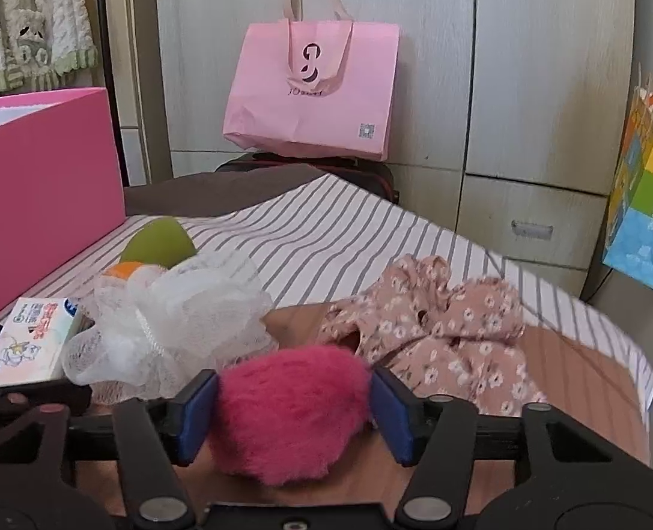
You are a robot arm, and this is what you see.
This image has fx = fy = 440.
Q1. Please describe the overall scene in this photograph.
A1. A black gripper with blue pads holds a fluffy pink item above a surface on which several small items are lying. Striped fabric extends behind them, and a pink bag stands in front of pale cabinets in the background. A bright pink box is visible on the left, and a colourful item hangs at the right edge.

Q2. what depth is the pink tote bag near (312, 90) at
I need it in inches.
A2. around 30.5 inches

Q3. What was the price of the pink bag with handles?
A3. The price of the bag cannot be determined from the photograph.

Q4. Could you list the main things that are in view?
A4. In view are a gripper, a fluffy pink item, a floral fabric item, a white mesh item, a small printed box, a green object, an orange object, a large pink box, a pink bag, striped fabric, a colourful item at the right edge and pale cabinets.

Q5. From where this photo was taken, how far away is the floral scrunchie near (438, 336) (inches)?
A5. around 7.3 inches

